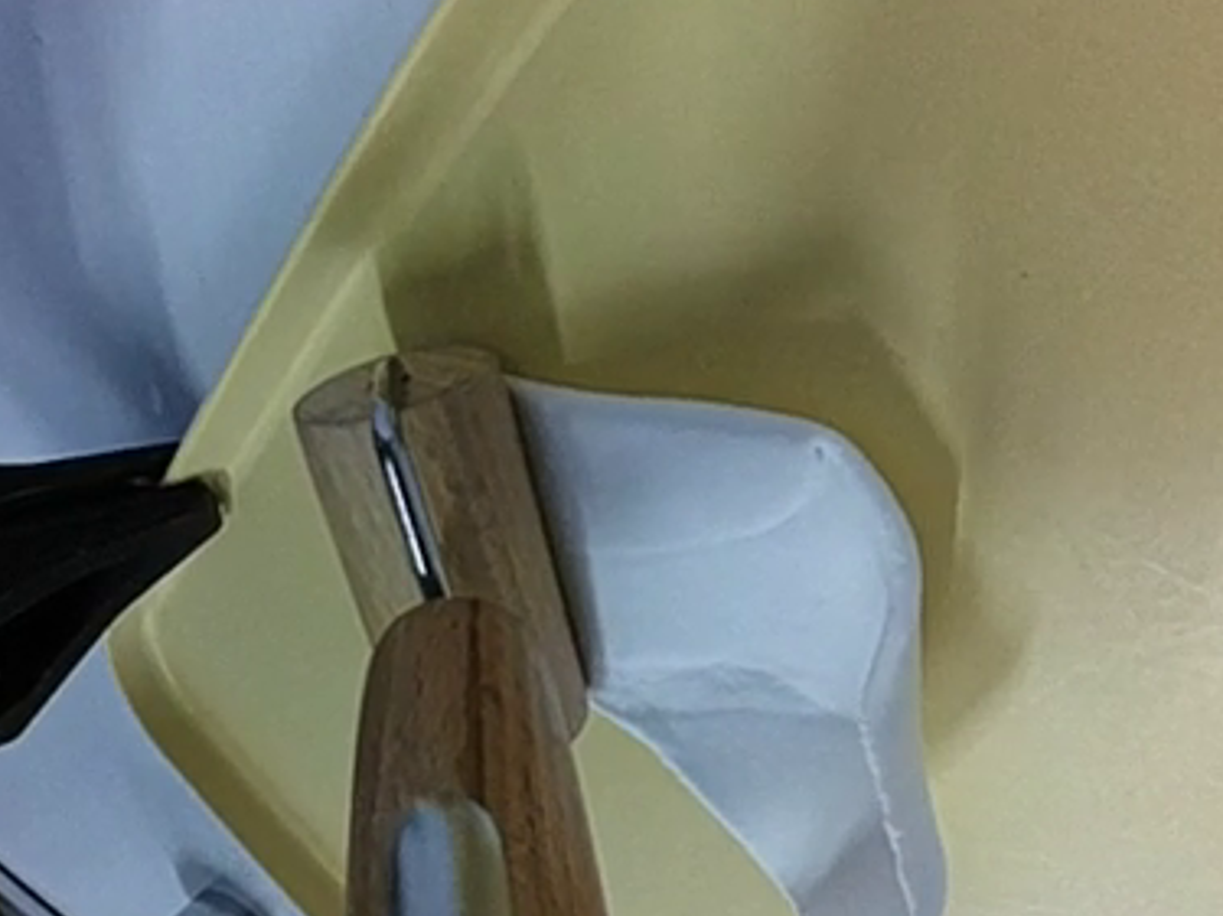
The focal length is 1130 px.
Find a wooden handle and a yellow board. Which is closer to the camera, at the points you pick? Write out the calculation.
Wooden handle: pixel (451, 409), depth: about 13.7 cm
Yellow board: pixel (1068, 99), depth: about 9.9 cm
Depths: 9.9 < 13.7
Closer to the camera: yellow board
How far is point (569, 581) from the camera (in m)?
0.152
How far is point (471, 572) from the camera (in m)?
0.138
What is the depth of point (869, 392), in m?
0.128
